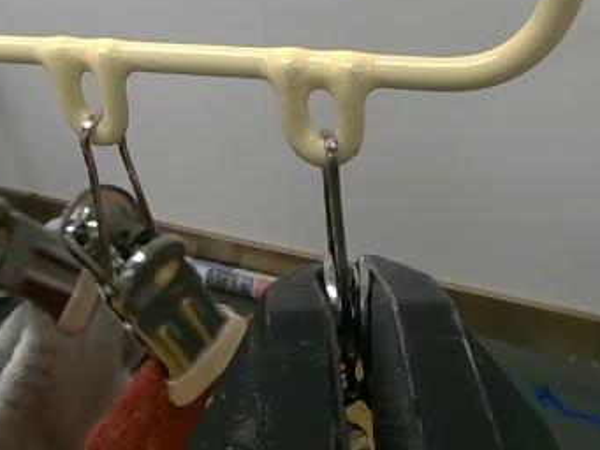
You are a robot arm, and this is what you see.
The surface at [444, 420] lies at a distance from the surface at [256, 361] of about 0.02 metres.
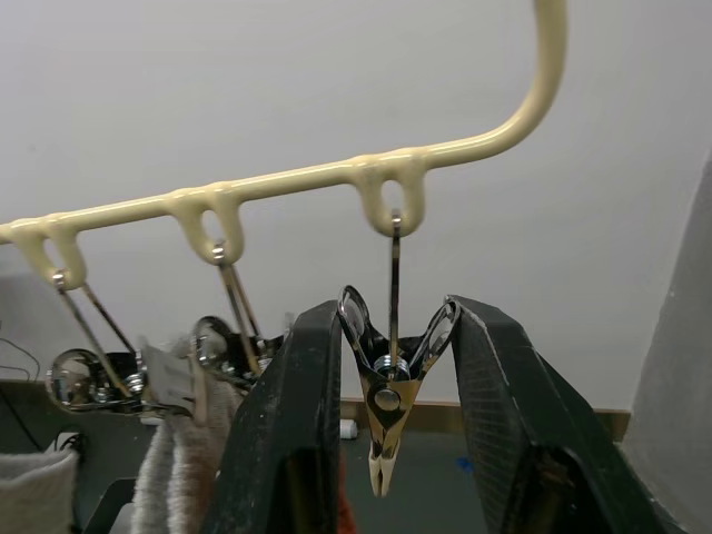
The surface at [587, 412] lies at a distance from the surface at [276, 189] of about 0.09 metres.
